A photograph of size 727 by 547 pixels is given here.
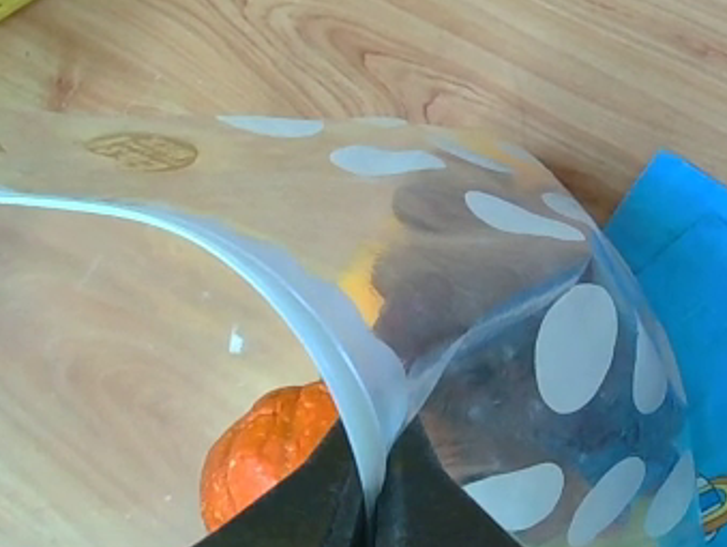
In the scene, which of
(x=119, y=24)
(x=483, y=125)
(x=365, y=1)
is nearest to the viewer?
(x=483, y=125)

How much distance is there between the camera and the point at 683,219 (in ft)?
1.09

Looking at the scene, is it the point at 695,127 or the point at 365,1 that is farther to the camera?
the point at 365,1

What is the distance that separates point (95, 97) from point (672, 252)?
300 millimetres

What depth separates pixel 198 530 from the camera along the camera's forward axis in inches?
16.05

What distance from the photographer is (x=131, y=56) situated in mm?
440

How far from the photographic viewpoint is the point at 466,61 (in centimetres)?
37.3

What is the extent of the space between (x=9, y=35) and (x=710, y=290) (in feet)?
1.27

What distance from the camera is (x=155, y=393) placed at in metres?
0.42

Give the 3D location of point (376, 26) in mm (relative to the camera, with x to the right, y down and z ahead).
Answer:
(7, -113, 391)

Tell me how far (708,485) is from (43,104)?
379mm

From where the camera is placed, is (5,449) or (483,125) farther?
(5,449)

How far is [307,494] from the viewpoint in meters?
0.10

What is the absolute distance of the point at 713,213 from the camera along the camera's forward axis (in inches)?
12.89

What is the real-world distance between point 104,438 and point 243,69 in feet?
0.65

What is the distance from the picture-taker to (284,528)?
0.287 ft

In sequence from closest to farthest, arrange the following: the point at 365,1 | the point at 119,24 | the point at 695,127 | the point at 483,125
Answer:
the point at 695,127 < the point at 483,125 < the point at 365,1 < the point at 119,24

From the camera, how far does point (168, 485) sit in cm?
41.6

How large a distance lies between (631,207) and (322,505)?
0.28m

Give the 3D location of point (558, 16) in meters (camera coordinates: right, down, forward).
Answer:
(0.085, -0.111, 0.359)

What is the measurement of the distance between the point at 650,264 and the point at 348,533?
0.907 feet

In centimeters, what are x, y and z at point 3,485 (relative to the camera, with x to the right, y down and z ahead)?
(-19.3, 11.4, 45.3)
